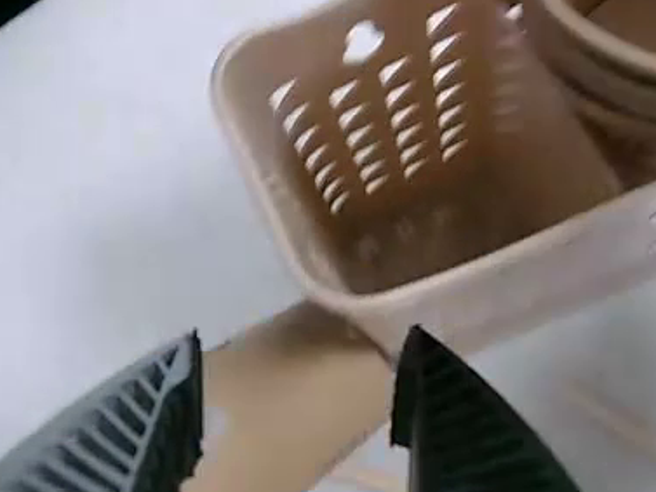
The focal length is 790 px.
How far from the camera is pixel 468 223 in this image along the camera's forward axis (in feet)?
0.996

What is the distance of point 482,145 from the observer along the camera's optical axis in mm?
286

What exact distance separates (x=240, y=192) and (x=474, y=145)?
0.298 ft

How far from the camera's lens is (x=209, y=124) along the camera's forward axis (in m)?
0.320

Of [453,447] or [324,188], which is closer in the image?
[453,447]

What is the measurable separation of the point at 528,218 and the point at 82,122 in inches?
7.17

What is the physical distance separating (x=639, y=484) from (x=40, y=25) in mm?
295

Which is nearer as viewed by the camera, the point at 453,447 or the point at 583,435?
the point at 453,447

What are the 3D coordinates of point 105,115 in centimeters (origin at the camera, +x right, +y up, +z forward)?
(-9.4, 5.5, 32.4)

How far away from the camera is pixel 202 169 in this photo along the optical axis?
316 millimetres

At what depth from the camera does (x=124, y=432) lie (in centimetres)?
10.8

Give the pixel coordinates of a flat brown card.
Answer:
(281, 423)

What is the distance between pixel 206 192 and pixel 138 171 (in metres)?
0.031

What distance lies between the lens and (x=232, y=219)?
0.312 metres

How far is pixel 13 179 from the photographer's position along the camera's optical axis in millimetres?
324

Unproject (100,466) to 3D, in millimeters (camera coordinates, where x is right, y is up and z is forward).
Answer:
(-29, -28, 101)

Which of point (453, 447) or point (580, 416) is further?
point (580, 416)

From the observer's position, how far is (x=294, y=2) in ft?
1.068
